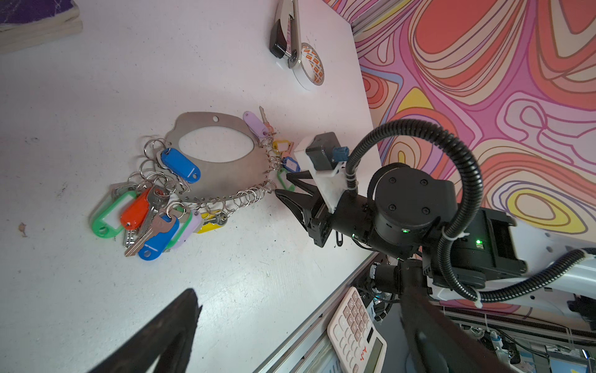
- Would the small silver key at (158, 197) be on the right or left hand side of a person looking over the camera's shoulder?
- Left
- Does the right side of the frame lie nearer to the small silver key at (158, 197) than the left side does?
- No
